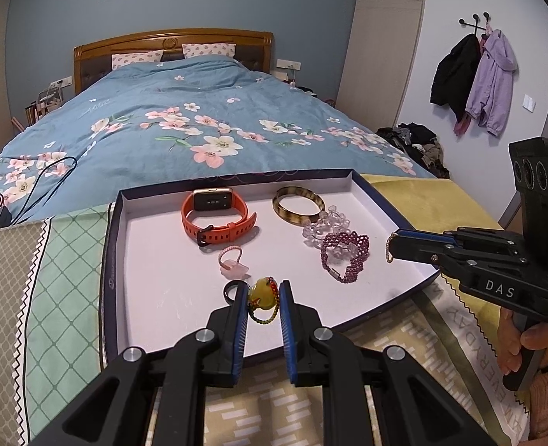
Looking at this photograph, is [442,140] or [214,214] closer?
[214,214]

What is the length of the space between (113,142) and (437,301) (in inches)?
25.63

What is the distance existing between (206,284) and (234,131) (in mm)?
533

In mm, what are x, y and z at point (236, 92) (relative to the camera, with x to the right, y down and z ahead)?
(-188, -686, 1113)

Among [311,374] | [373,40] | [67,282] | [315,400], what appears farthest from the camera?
[373,40]

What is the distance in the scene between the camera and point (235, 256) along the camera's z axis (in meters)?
0.21

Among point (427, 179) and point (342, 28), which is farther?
point (342, 28)

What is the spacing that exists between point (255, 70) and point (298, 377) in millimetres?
2271

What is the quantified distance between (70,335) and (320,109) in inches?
47.38

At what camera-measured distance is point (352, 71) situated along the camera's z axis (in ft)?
6.70

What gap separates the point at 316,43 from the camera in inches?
74.94

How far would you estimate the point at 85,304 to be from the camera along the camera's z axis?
0.466ft

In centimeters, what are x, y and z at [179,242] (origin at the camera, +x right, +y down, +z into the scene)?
(-8.8, 1.8, 21.1)

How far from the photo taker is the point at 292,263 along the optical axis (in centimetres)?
21.6

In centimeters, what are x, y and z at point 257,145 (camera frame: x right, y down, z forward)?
(-4.0, -19.2, 57.1)

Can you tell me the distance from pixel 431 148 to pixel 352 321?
171.0 centimetres

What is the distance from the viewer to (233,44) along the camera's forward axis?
1.59 metres

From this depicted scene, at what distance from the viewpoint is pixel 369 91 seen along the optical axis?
193.0 cm

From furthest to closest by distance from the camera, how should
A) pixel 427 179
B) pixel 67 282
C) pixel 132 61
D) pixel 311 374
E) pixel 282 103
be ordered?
pixel 132 61 > pixel 282 103 > pixel 427 179 > pixel 67 282 > pixel 311 374

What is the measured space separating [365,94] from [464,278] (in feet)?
7.93

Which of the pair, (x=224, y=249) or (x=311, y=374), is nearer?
(x=311, y=374)

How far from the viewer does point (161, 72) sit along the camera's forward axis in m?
1.32

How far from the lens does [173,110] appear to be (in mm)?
655
